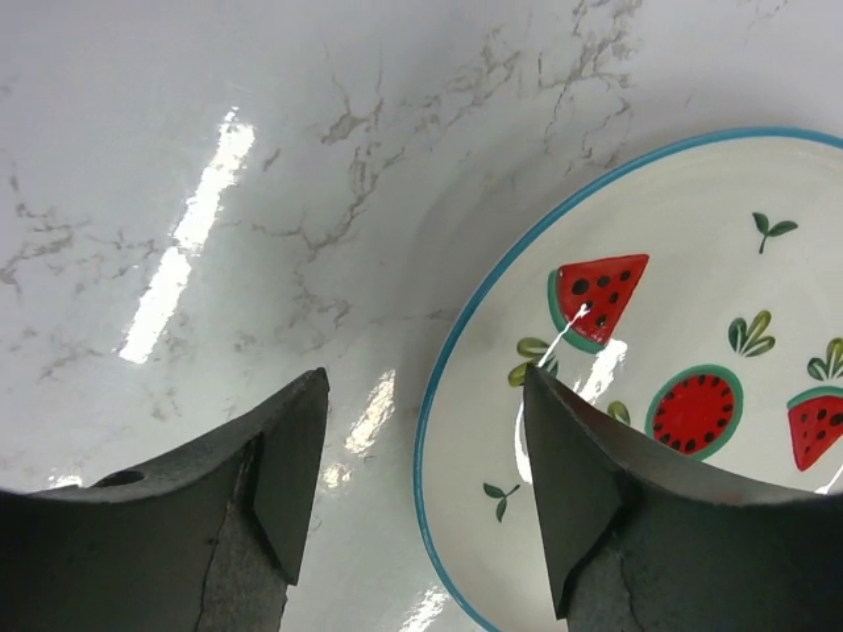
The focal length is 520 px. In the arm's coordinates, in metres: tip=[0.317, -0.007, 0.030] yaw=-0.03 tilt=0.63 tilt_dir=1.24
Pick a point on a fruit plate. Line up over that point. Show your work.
Fruit plate: pixel (686, 273)
Where the gripper would land: (410, 357)
Gap right in the picture ~ 0.094 m
Gap up in the picture ~ 0.025 m
Picture right, in the arm's axes = (cos(yaw), sin(yaw)) = (cos(-0.03), sin(-0.03)) = (1.000, -0.030)
Picture up, in the arm's axes = (-sin(yaw), cos(yaw)) = (0.030, 1.000)
Move = gap right * picture right + gap up * picture up = 0.094 * (1.000, -0.030) + 0.025 * (0.030, 1.000) = (0.095, 0.022) m
New position = tip + move = (0.317, -0.007) + (0.095, 0.022) = (0.412, 0.015) m
Distance to move = sqrt(0.095**2 + 0.022**2) = 0.098 m
Lined up before the move (within 0.02 m)? 0.098 >= 0.02, so no
